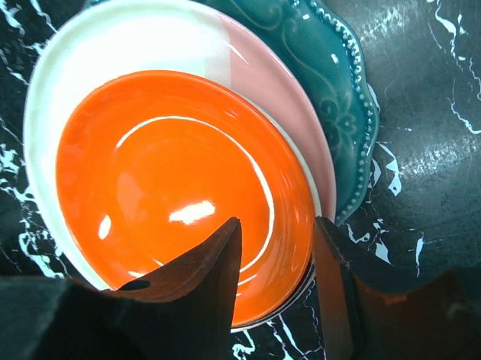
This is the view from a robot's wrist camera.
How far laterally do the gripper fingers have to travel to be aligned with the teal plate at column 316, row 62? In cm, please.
The left/right displacement of the teal plate at column 316, row 62 relative to the tool tip is 2 cm to the right.
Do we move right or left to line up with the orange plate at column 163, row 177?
To center on the orange plate at column 163, row 177, the arm must translate left.
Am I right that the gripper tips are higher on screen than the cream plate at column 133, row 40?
No.
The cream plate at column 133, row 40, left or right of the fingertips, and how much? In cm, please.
The left-right offset of the cream plate at column 133, row 40 with respect to the end effector is 8 cm to the left.
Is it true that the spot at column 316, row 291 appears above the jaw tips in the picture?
No.
